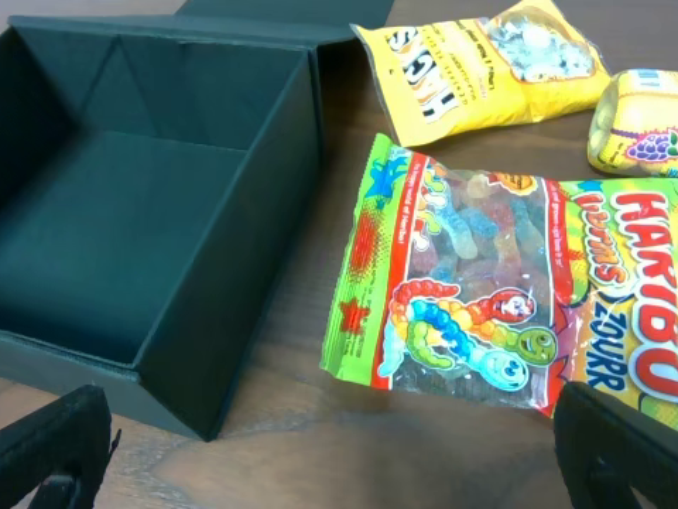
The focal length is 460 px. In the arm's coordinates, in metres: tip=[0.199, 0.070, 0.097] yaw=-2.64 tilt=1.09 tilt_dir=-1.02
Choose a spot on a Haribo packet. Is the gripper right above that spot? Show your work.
Haribo packet: pixel (528, 283)
Spot straight below the gripper: below the image
Offset right in the image ~ 0.084 m
Offset up in the image ~ 0.087 m
Image right, in the arm's axes = (cos(yaw), sin(yaw)) = (cos(-2.64), sin(-2.64)) = (-0.877, -0.481)
Image up, in the arm's axes = (-sin(yaw), cos(yaw)) = (0.481, -0.877)
Move = offset right * image right + offset up * image up = 0.084 * (-0.877, -0.481) + 0.087 * (0.481, -0.877) = (-0.032, -0.117) m
Target = tip + move = (0.199, 0.070) + (-0.032, -0.117) = (0.167, -0.047) m
Distance to move = sqrt((-0.032)**2 + (-0.117)**2) = 0.121 m
Lined up (within 0.02 m)? 0.121 >= 0.02, so no
